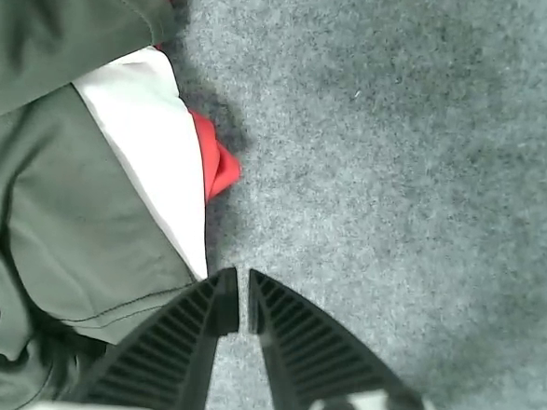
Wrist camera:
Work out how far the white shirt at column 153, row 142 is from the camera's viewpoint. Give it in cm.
15.7
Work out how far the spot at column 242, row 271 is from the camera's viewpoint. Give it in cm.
20.7
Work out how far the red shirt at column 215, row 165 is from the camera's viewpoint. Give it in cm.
16.9
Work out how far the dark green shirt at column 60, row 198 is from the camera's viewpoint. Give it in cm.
15.6
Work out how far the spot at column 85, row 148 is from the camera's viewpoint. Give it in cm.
15.2
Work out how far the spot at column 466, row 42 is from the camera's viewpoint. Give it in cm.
17.9
